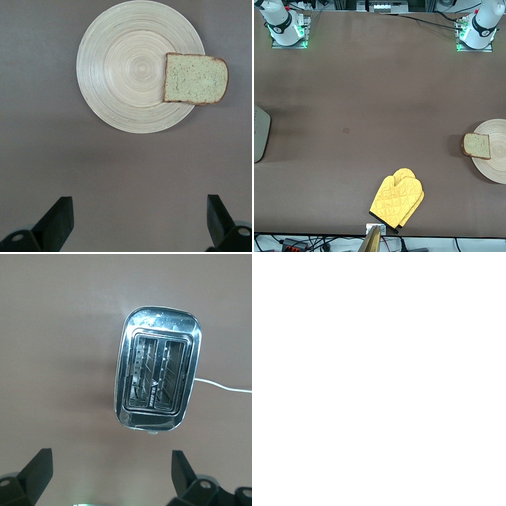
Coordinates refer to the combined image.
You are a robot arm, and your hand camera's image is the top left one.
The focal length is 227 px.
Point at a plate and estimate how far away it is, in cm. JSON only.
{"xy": [124, 88], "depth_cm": 55.4}
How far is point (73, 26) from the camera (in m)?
0.54
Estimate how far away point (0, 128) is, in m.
0.58
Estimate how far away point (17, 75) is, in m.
0.56
